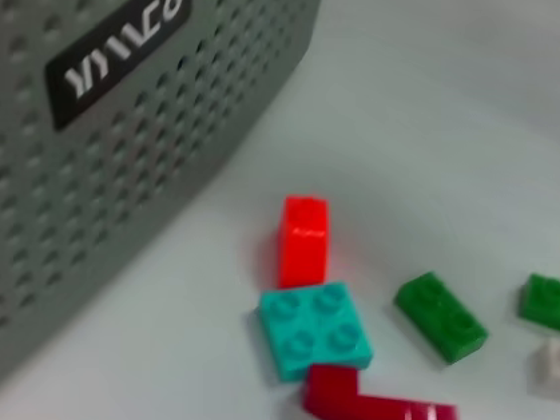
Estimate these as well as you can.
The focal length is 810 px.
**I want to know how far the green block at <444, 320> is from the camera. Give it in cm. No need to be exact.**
Maybe 28 centimeters.

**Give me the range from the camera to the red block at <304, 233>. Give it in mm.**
Approximately 286 millimeters.

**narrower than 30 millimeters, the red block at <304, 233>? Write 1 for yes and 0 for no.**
1

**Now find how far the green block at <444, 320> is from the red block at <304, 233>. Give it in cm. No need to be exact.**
Estimated: 6 centimeters.

